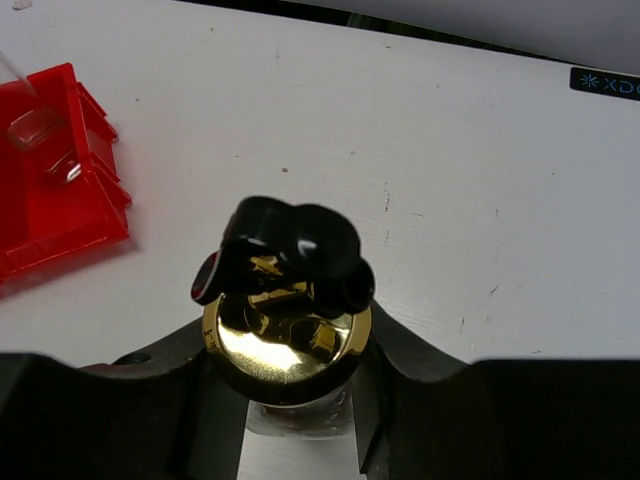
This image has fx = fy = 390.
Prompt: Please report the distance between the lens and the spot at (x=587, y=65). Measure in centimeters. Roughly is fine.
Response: Approx. 46 cm

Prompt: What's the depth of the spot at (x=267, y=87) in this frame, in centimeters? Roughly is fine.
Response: Approx. 45 cm

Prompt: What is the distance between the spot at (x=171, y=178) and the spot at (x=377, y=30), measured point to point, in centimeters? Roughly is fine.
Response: Approx. 32 cm

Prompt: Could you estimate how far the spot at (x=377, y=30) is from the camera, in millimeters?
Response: Approx. 500 mm

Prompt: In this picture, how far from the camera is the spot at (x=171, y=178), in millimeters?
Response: Approx. 414 mm

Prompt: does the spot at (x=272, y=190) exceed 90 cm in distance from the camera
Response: No

